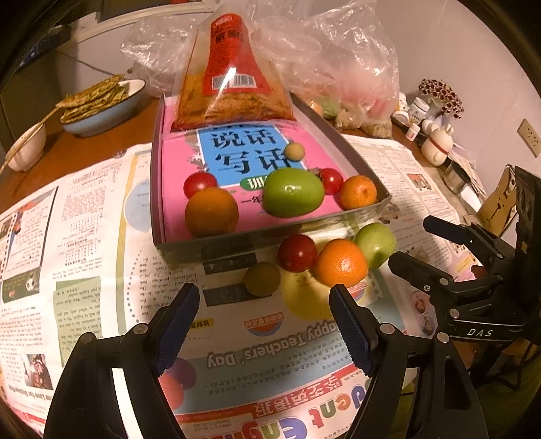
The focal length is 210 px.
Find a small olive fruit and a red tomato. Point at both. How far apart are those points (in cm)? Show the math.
Small olive fruit: pixel (261, 279), depth: about 14.5 cm
Red tomato: pixel (297, 252), depth: about 15.4 cm
Difference in the image plane: about 3.2 cm
Depth difference = 15.4 - 14.5 = 0.9 cm
Distance = sqrt(difference in the image plane^2 + depth difference^2) = sqrt(3.2^2 + 0.9^2) = 3.3 cm
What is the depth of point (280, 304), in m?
0.156
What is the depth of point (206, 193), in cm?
14.1
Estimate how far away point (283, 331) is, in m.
0.145
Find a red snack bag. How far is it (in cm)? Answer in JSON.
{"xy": [233, 88], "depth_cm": 22.6}
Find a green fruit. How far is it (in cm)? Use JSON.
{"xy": [375, 244], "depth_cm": 16.3}
